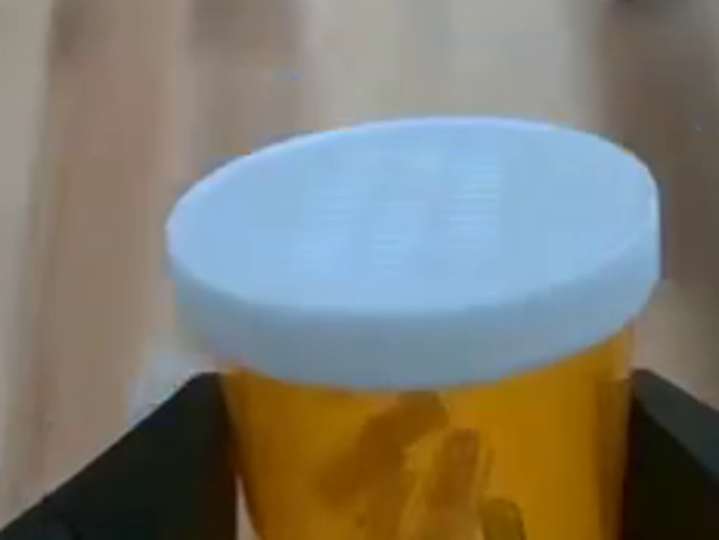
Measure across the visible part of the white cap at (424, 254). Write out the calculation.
Actual size ≈ 4.1 cm
Edge pixels: (168, 254), (658, 254)
Apparent size = 658 - 168 = 490 px
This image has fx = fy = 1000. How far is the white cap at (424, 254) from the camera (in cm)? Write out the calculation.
Depth = focal length * actual size / apparent size = 1000 * 4.1 / 490 = 8.4 cm
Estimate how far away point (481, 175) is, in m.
0.093
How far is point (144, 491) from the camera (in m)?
0.077
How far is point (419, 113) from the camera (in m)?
0.322
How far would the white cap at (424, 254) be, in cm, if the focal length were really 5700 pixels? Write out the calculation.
Depth = focal length * actual size / apparent size = 5700 * 4.1 / 490 = 47.7 cm
